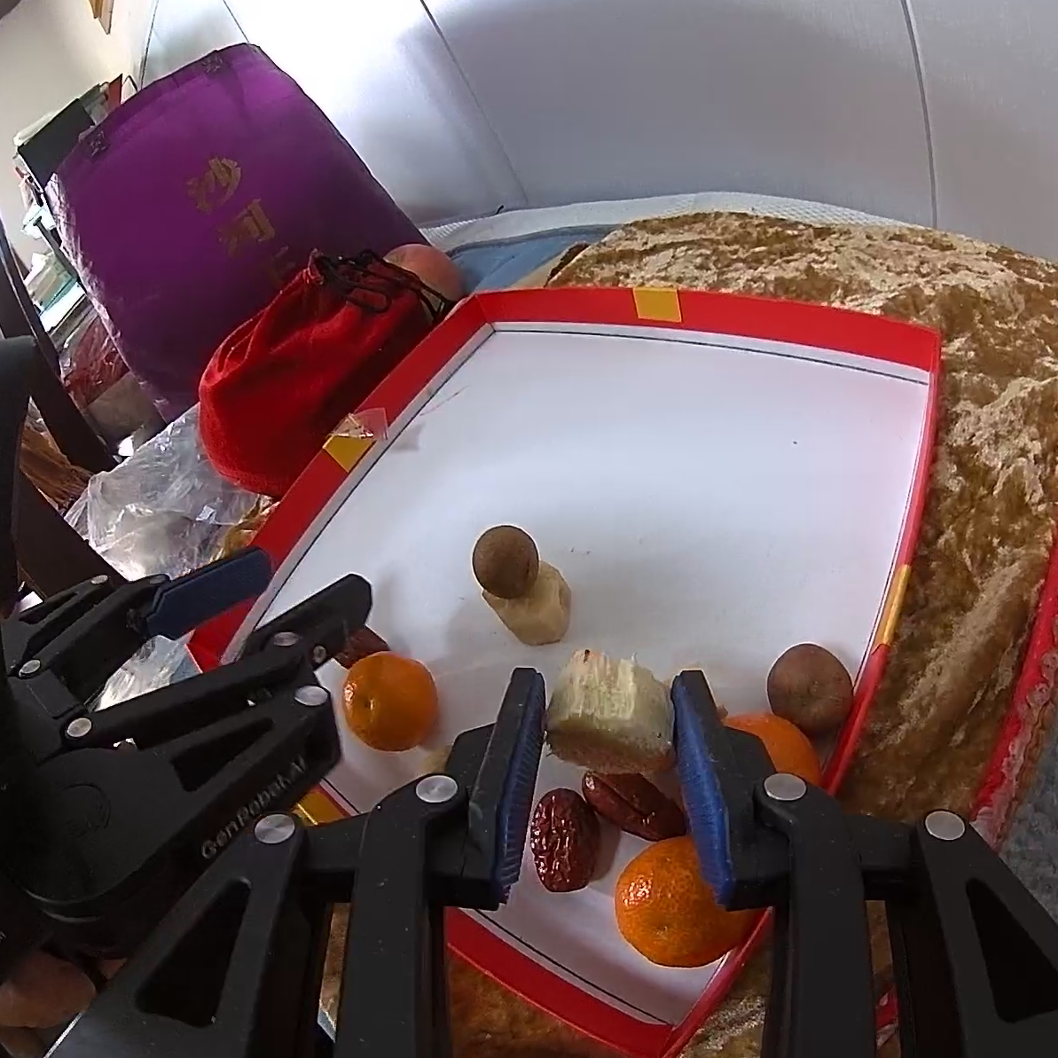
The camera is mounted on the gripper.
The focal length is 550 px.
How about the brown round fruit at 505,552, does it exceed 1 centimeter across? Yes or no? yes
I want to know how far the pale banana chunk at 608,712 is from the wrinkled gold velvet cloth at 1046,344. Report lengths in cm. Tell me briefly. Around 25.3 centimeters.
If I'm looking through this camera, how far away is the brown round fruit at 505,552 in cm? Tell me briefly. Close to 16.6 centimeters.
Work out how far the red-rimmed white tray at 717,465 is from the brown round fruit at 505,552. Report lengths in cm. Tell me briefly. About 9.0 centimeters apart.
